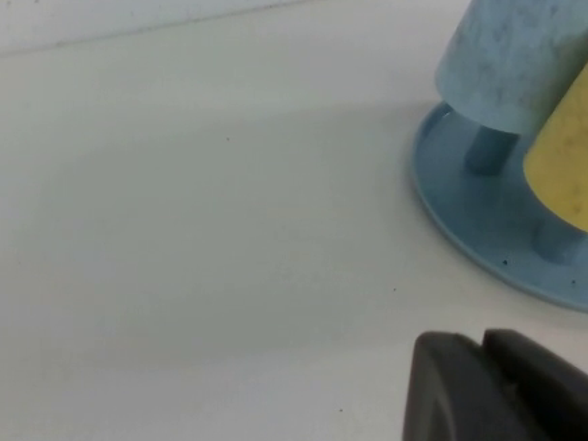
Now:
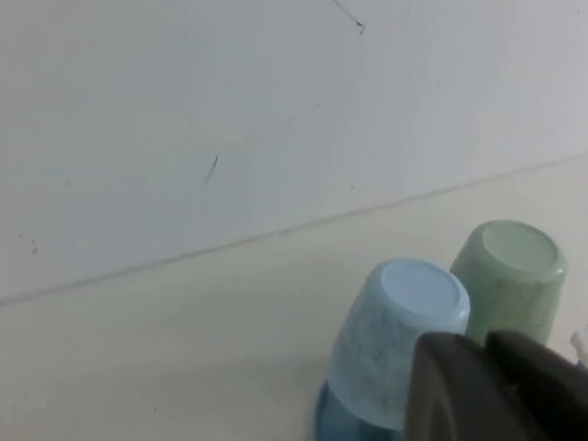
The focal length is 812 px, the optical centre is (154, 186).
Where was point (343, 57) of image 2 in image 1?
out of view
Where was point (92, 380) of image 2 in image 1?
[156, 118]
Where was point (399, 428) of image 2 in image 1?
[514, 130]
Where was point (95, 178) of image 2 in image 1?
out of view
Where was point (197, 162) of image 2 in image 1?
out of view
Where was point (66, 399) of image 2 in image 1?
[128, 133]
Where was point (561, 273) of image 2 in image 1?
out of view
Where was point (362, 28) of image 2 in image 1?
out of view
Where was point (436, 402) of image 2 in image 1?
on the gripper
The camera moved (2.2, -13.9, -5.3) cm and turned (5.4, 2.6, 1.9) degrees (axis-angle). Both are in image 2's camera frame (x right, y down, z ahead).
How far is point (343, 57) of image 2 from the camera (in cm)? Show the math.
In image 1: out of view, so can't triangulate
Estimated depth ≈ 62.6 cm
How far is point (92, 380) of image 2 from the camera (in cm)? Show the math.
In image 1: (156, 118)
Lens distortion: small
Corrected for the turn = (156, 118) rotated by (-5.4, -2.6, -1.9) degrees = (118, 195)
Shift in y = 195 - 380 = -185 px
Pixels from centre = 195 - 186 = 9 px
Depth = (focal length · move down - pixels from centre · move ahead) / shift = (812 · (-13.9) - 9 · (-5.3)) / (-185) = (-11286.8 - (-47.7)) / (-185) = -11239.1 / (-185) = 60.8 cm
